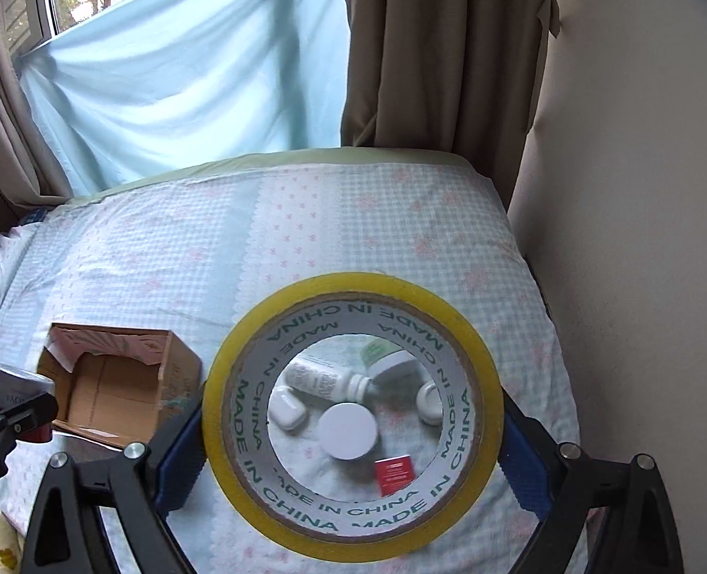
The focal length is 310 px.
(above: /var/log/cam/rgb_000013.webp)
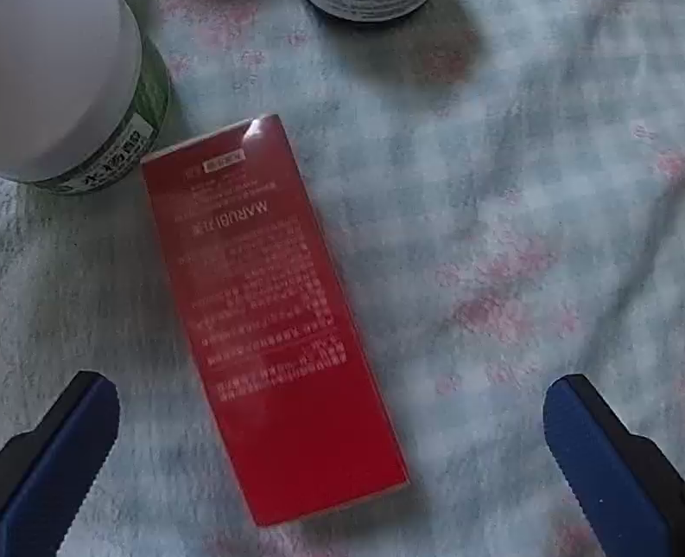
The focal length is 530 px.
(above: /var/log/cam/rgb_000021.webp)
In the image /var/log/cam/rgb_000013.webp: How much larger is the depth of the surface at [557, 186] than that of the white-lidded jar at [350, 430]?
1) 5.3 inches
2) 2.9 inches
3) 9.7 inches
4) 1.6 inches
3)
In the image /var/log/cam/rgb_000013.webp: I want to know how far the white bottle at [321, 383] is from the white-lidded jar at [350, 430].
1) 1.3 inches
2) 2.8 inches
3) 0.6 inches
2)
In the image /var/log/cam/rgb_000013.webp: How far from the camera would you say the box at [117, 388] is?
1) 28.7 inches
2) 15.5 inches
2)
